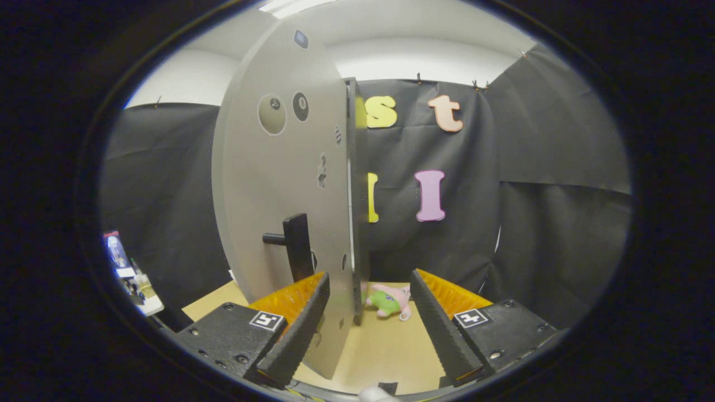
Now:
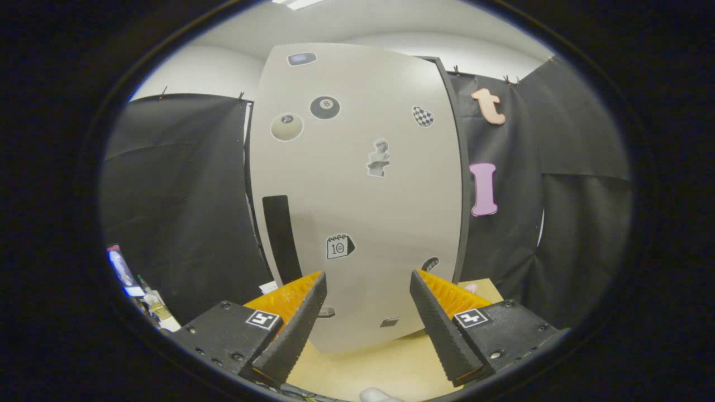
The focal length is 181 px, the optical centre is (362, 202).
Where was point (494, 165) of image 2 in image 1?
[443, 172]
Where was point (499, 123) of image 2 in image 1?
[454, 130]
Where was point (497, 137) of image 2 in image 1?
[450, 145]
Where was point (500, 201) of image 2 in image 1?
[449, 207]
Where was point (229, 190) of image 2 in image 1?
[210, 189]
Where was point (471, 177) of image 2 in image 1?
[417, 184]
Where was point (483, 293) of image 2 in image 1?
hidden
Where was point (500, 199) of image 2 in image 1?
[450, 205]
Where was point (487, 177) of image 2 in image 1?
[435, 184]
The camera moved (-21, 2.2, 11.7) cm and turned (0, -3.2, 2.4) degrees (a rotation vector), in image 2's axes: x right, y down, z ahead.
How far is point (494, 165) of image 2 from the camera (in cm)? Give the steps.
Match in image 1: (443, 172)
Lens distortion: too large to triangulate
Estimated depth ~ 71.6 cm
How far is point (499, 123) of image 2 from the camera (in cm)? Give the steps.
Match in image 1: (454, 130)
Lens distortion: too large to triangulate
Estimated depth ~ 65.0 cm
